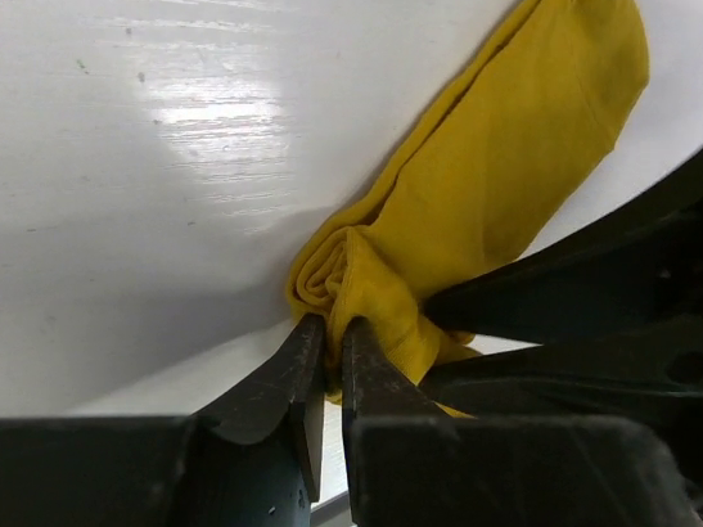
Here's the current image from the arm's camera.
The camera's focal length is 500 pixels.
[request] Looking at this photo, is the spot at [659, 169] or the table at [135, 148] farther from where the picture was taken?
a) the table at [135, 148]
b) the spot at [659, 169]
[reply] b
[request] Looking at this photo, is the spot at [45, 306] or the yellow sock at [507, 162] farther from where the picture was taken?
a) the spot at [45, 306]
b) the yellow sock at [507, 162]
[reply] b
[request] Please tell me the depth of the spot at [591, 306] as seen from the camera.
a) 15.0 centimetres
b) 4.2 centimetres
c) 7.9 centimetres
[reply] a
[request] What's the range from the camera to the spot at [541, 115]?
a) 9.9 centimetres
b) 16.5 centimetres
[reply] b
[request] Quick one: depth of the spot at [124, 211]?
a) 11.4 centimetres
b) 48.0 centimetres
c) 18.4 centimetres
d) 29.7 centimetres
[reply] a
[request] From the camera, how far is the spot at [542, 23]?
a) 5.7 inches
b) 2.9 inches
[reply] a
